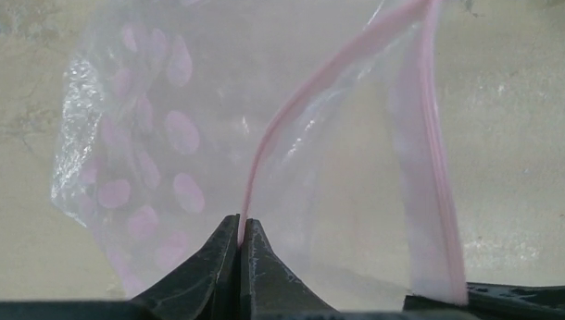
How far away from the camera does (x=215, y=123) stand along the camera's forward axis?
340 millimetres

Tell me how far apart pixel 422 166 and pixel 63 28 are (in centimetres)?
33.9

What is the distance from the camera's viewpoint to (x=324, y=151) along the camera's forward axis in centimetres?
34.1

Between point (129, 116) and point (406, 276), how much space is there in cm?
27.8

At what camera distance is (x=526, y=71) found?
1.012ft

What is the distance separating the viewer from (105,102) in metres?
0.359

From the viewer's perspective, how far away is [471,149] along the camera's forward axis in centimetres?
32.1

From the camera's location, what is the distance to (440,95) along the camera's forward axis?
0.319 metres

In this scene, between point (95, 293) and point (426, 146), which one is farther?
point (95, 293)

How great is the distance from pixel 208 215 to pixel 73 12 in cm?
22.2

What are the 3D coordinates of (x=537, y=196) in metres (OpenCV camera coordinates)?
(0.198, 0.028, 0.319)

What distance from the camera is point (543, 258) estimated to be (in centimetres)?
32.5

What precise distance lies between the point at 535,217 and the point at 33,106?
450 millimetres

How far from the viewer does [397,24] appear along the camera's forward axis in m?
0.318

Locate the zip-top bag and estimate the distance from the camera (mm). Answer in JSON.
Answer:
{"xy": [163, 119], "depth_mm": 343}

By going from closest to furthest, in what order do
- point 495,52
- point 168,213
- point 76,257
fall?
point 495,52 → point 168,213 → point 76,257

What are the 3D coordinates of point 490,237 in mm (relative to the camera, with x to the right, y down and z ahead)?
(167, 62, 328)

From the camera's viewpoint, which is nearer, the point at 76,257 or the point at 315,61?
the point at 315,61
